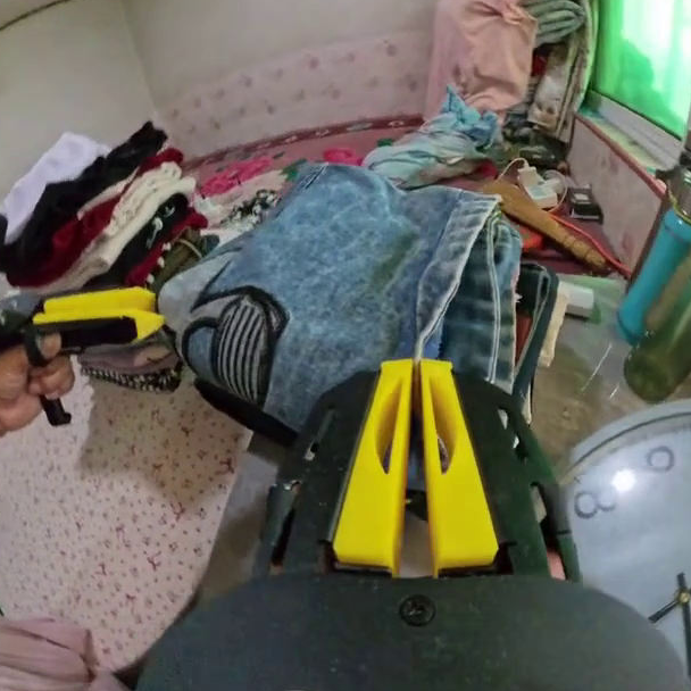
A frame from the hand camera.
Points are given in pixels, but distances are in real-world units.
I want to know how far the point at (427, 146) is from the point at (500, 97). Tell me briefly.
It comes to 17.6 in.
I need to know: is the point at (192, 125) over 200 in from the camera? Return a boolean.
False
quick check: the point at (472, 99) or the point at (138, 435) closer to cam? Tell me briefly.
I'd say the point at (138, 435).
